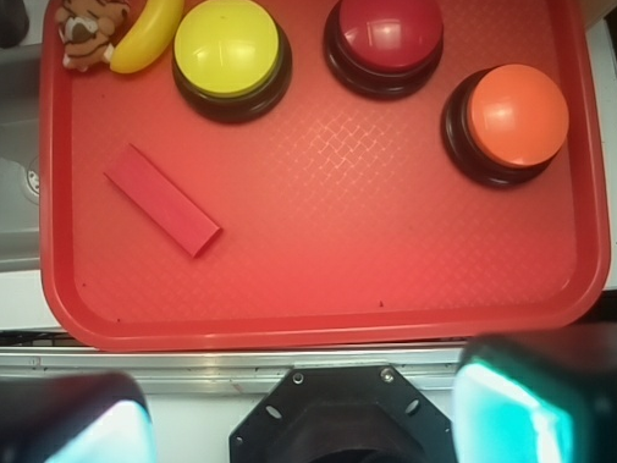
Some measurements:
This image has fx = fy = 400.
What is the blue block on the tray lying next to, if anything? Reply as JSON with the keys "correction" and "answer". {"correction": "The block on the tray is red, not blue.", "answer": "It lies on its own, with nothing touching it."}
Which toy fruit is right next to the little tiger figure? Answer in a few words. a yellow banana
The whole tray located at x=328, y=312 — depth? 28.7 cm
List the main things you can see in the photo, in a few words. tray, three push buttons, block, toy banana, toy tiger, sink, gripper
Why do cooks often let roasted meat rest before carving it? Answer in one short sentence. Resting helps the meat hold on to its juices when it is cut.
